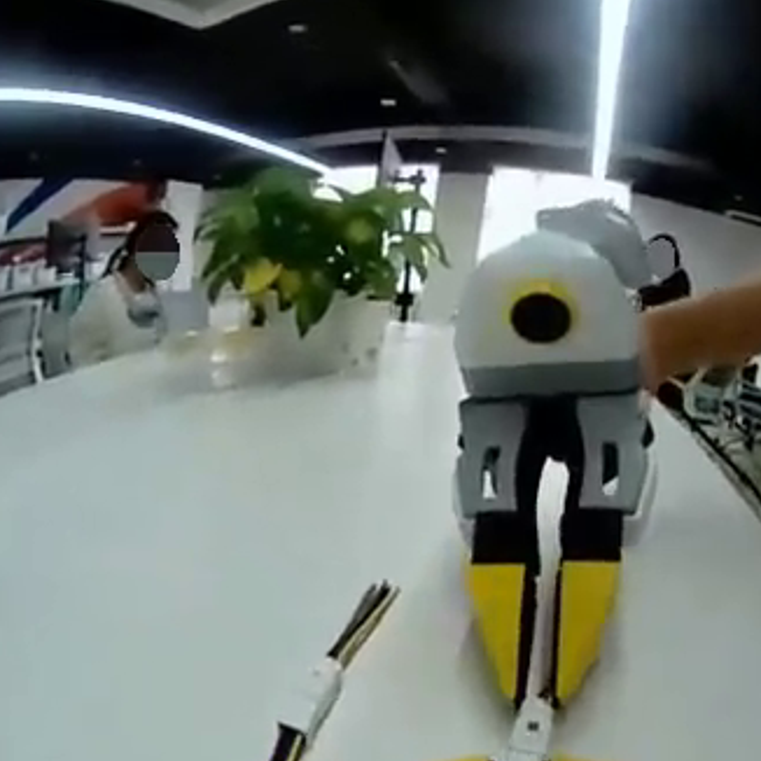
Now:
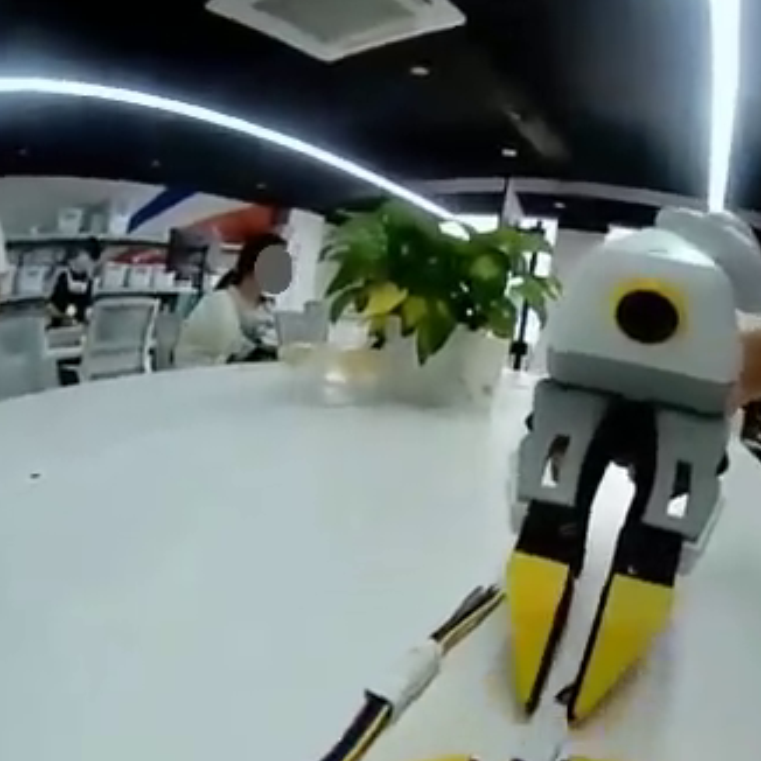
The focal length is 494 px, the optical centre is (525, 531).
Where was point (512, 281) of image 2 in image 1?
[389, 240]
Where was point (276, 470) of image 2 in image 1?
[167, 479]
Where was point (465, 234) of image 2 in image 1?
[339, 197]
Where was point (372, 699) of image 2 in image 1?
[285, 730]
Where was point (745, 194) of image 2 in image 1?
[633, 127]
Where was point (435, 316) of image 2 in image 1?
[312, 288]
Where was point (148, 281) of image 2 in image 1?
[30, 280]
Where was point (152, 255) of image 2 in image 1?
[33, 252]
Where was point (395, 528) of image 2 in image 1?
[287, 528]
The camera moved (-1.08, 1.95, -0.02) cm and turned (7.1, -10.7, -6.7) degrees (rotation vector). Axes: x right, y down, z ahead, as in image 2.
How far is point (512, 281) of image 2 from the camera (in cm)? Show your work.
Same point in image 1: (389, 240)
Lens distortion: too large to triangulate
Depth by eye ≈ 65.0 cm
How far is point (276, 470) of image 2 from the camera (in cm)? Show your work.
Same point in image 1: (167, 479)
Lens distortion: too large to triangulate
Depth by eye ≈ 33.1 cm
